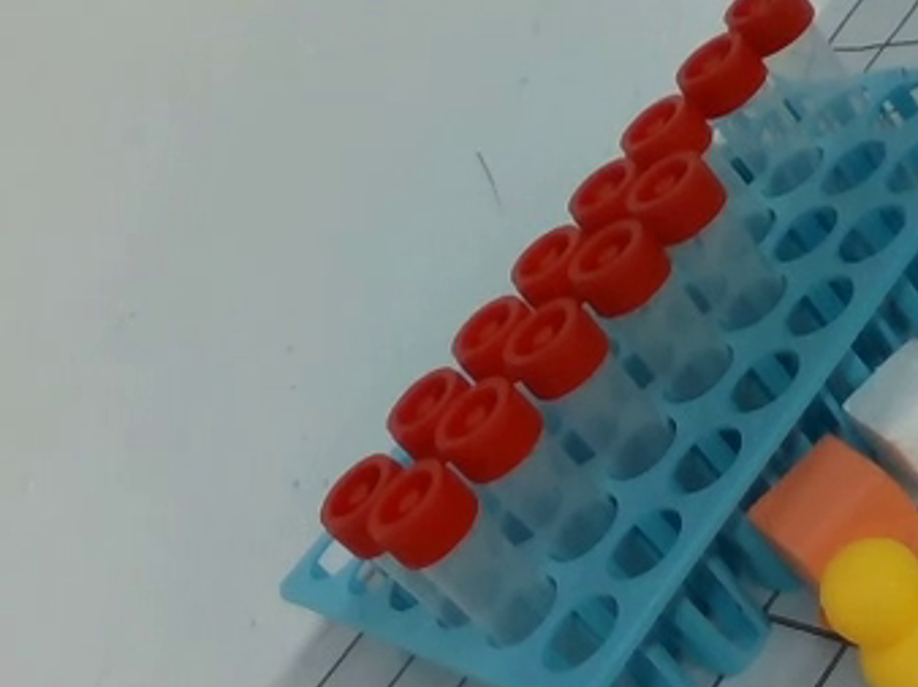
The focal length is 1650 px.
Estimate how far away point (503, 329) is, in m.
0.509
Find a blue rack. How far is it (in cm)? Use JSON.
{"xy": [897, 224], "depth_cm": 54.0}
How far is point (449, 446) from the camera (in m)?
0.472
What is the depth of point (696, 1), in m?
0.783
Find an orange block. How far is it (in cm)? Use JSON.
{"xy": [837, 500], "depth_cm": 46.1}
